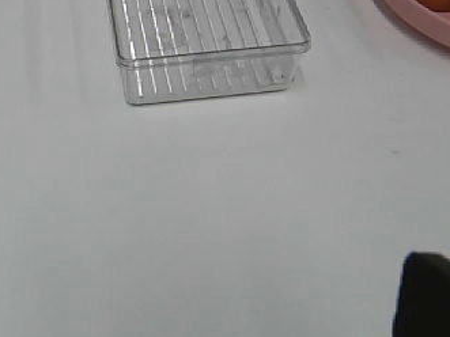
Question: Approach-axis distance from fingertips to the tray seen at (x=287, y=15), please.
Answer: 15.3 inches

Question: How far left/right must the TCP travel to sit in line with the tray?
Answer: 4.7 inches to the right

